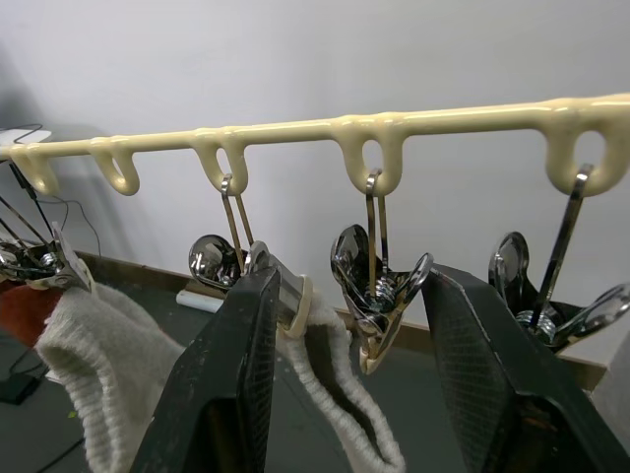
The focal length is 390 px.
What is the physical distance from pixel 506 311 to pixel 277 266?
0.058m

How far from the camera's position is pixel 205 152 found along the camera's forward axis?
0.413ft

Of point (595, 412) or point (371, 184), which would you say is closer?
point (595, 412)

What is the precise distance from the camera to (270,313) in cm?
8.4

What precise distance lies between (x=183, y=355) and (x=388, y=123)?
0.075 m

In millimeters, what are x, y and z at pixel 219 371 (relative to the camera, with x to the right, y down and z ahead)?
(-16, 21, 63)

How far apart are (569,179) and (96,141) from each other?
14.6cm

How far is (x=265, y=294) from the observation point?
8.3 centimetres

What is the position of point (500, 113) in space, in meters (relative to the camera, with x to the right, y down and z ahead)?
(0.039, -0.028, 0.081)

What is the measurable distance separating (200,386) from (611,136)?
0.097 m

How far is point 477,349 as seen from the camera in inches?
2.77

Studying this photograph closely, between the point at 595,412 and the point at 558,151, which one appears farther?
the point at 558,151

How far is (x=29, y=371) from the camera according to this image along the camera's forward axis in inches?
43.02

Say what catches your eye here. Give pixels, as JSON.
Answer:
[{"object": "empty metal clip", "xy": [373, 301]}]

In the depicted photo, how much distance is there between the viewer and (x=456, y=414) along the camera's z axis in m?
0.080

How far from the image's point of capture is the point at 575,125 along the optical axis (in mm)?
79

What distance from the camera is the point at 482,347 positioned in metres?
0.068
